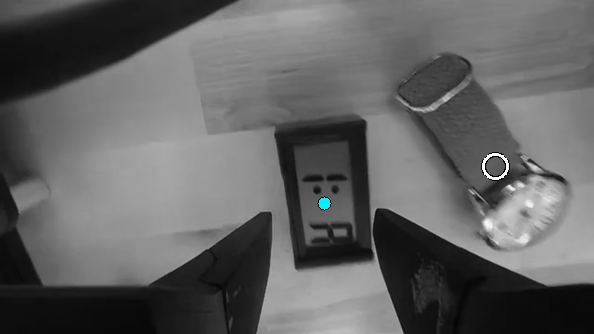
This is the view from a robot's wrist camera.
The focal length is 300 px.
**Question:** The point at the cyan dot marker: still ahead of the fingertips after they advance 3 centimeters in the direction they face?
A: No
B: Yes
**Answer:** A

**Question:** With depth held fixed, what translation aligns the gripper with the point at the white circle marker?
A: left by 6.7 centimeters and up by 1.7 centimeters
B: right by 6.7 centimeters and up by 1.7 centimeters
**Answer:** B

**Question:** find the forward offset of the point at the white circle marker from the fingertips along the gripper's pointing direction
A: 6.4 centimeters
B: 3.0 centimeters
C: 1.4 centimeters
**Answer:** C

